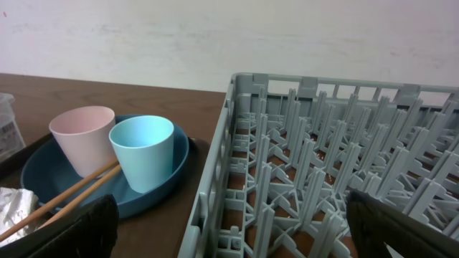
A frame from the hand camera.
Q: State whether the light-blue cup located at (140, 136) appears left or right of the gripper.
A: Left!
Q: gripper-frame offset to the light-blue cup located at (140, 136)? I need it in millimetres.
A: Go 118 millimetres left, 70 millimetres down and 208 millimetres forward.
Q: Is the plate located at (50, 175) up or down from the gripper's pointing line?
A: In the gripper's own frame, pointing straight at the plate located at (50, 175) requires the gripper to move down.
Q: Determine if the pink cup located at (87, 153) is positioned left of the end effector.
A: yes
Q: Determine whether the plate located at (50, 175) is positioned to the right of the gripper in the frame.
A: no
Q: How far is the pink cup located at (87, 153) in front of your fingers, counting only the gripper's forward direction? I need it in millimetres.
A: 181 millimetres or so.
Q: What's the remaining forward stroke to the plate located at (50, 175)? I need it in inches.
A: Close to 7.0 inches.
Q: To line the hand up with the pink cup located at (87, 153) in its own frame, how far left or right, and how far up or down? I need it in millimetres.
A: The sideways and vertical offset from the gripper's axis to the pink cup located at (87, 153) is 179 millimetres left and 80 millimetres down.
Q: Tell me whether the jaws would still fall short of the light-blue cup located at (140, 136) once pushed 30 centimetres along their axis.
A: no
